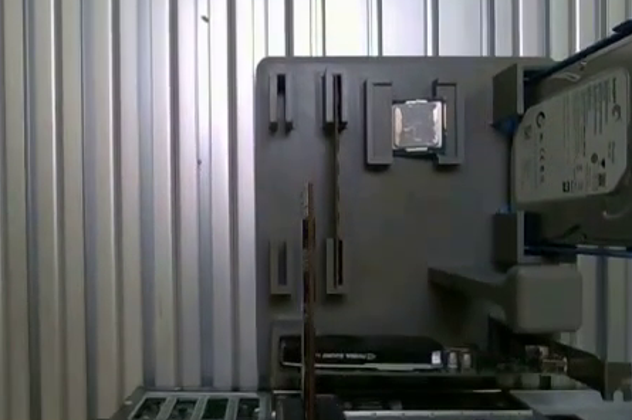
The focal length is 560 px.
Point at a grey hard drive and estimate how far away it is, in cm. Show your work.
Location: (604, 179)
Edge pixels: (609, 246), (615, 43)
Span in the image = √((615 − 609)² + (246 − 43)²) = 203 px
Physical span ≈ 9.8 cm
Depth = focal length × physical span / span in the image = 560 × 9.8 / 203 = 27.0 cm
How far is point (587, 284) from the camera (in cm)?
39.0
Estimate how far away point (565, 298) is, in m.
0.244
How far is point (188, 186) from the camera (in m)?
0.386
